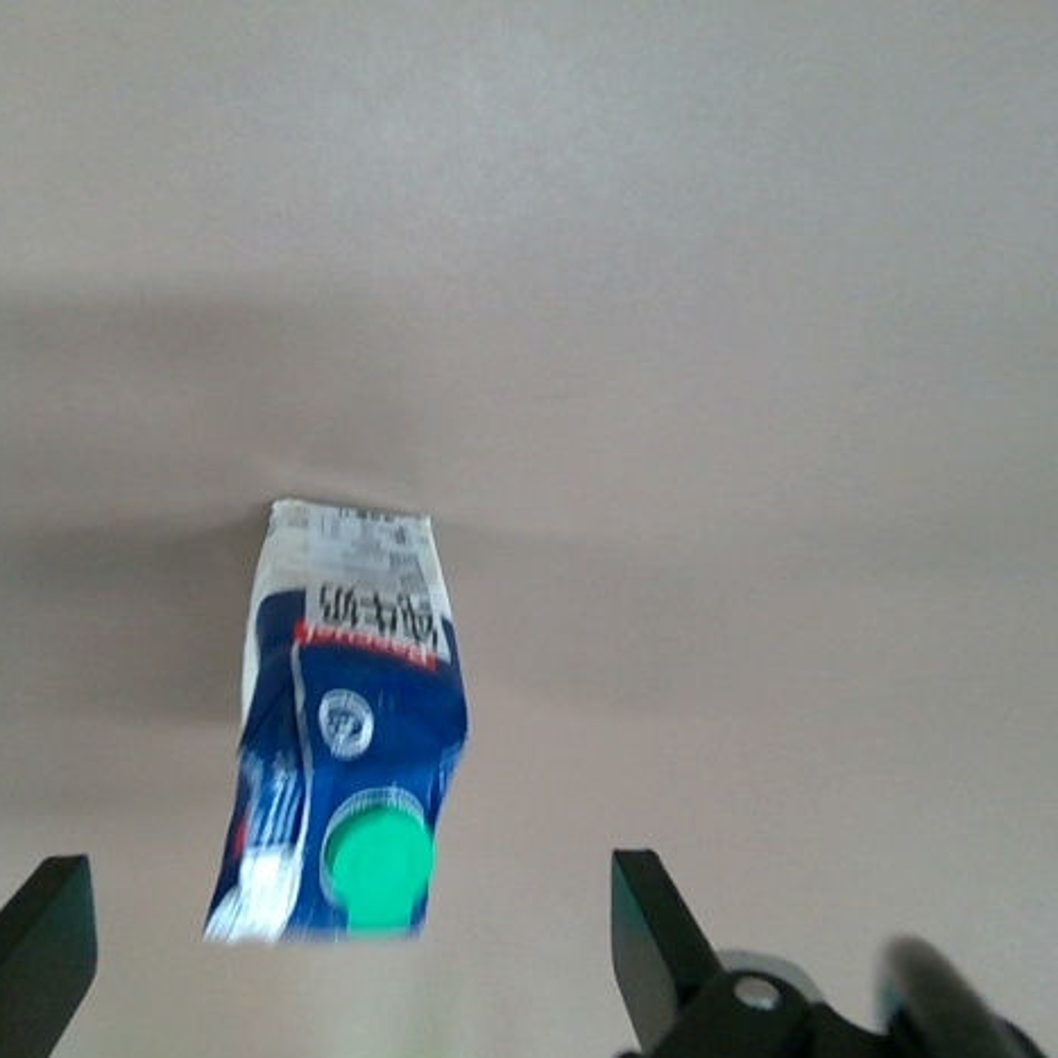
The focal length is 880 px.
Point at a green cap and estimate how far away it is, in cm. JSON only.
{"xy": [377, 850], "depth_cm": 24.3}
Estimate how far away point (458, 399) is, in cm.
40.4
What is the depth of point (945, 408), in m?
0.425
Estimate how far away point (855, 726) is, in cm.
48.7
